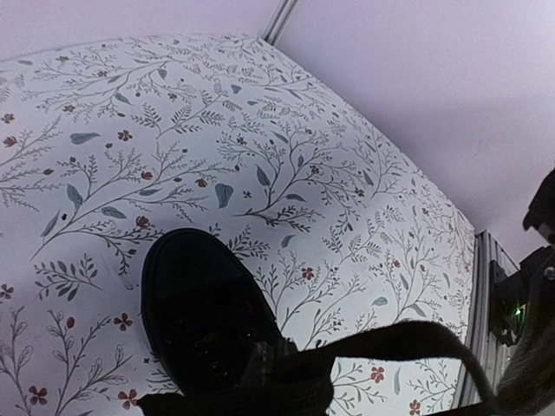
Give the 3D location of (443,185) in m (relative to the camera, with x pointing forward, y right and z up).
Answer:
(0.607, 0.389, 0.044)

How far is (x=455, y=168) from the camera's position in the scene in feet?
1.892

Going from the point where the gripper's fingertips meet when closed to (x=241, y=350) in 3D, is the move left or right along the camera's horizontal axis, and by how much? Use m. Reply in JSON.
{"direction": "left", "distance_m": 0.020}

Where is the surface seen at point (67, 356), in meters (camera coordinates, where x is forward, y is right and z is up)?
(0.143, -0.136, -0.100)

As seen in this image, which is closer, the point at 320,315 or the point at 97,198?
the point at 97,198

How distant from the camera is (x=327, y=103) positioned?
0.564 meters

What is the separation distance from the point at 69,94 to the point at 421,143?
0.660 m

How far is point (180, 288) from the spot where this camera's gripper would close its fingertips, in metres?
0.096

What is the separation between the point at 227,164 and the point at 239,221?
0.077 meters

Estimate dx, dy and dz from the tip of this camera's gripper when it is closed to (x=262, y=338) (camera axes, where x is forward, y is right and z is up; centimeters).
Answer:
(8.5, -0.8, -3.6)

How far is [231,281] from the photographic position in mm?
191

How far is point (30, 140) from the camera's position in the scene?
21.9 cm

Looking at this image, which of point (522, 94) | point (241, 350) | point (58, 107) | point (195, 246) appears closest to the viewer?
point (241, 350)

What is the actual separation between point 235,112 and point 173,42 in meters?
0.222

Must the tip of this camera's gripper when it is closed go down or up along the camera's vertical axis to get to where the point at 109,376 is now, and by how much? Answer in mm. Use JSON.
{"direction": "down", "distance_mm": 61}

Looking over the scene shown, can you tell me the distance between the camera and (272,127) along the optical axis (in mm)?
413

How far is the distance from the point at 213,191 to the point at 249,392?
0.792 feet

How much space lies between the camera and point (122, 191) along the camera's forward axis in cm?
24.1

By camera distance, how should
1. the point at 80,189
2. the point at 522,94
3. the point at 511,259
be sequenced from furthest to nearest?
the point at 511,259
the point at 522,94
the point at 80,189

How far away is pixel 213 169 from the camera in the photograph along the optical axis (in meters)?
0.310

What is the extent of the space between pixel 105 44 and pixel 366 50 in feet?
1.754

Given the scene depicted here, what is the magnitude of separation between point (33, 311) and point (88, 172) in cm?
13.5

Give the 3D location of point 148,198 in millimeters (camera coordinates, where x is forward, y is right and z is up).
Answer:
(251, -114, 5)

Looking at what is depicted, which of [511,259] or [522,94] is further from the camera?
[511,259]

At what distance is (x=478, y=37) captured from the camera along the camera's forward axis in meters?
0.437

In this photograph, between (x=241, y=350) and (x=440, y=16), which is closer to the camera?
(x=241, y=350)

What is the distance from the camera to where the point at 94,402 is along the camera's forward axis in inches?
5.27
